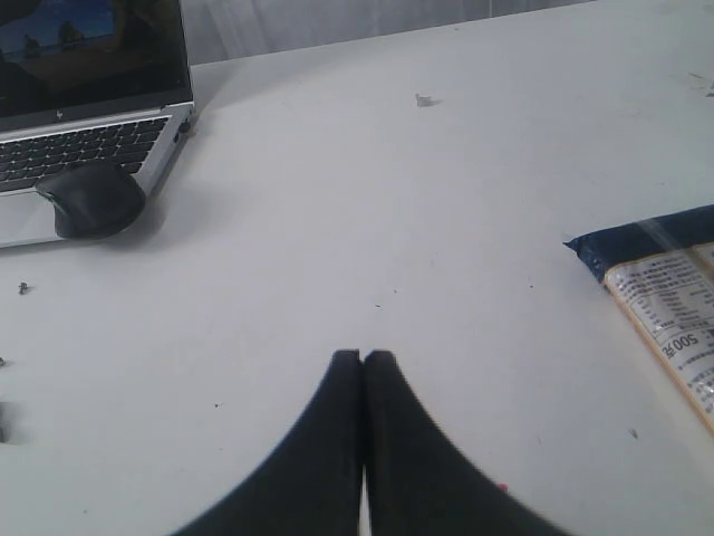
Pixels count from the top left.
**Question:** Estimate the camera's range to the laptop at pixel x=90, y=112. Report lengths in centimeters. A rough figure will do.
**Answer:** 59

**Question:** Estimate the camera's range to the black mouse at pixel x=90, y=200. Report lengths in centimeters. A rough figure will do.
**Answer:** 40

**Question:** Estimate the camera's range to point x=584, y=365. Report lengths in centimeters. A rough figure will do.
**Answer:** 27

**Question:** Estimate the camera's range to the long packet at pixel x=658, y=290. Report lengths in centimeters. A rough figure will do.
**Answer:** 28

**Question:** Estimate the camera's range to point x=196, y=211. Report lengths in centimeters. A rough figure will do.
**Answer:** 45

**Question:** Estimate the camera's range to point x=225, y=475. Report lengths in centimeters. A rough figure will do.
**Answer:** 26

